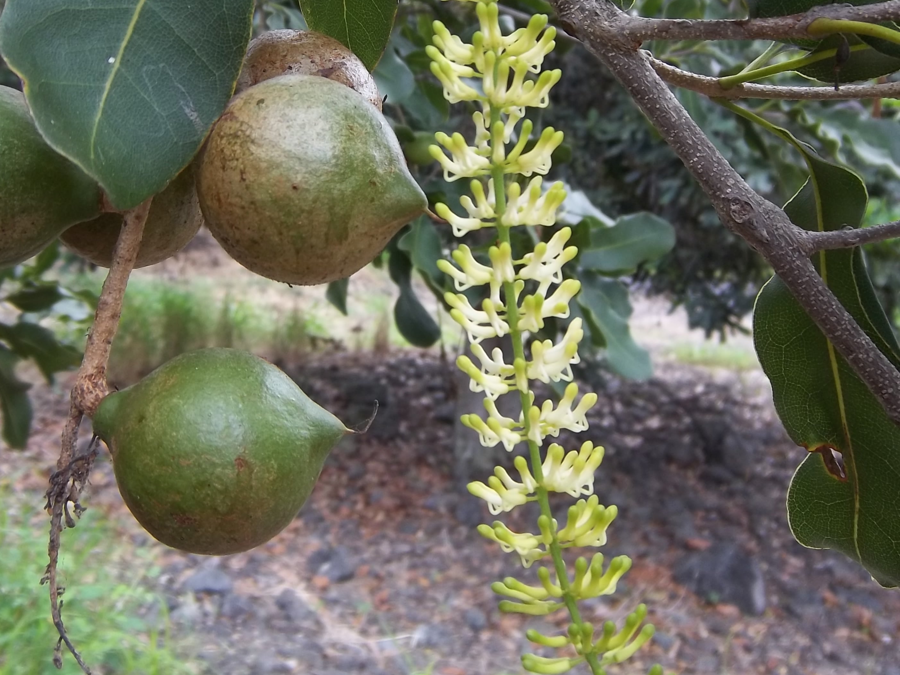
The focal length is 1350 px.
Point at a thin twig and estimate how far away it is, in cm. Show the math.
Pixel: (84, 407)
Opposite edges: (55, 664), (146, 200)
Span in the image = √((146 − 55)² + (664 − 200)²) = 473 px
Actual span ≈ 7.2 cm
Distance = focal length × actual span ÷ span in the image = 1350 × 7.2 ÷ 473 = 20.5 cm
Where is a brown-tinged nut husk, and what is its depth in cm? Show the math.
Pixel: (216, 448)
Opposite edges: (97, 435), (329, 448)
Span in the image = √((329 − 97)² + (448 − 435)²) = 232 px
Actual span ≈ 3.5 cm
Distance = focal length × actual span ÷ span in the image = 1350 × 3.5 ÷ 232 = 20.4 cm
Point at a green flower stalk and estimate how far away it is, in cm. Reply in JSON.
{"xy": [530, 318], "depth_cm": 18.0}
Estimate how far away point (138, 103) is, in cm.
20.4
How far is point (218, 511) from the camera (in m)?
0.203
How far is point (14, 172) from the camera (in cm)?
21.3
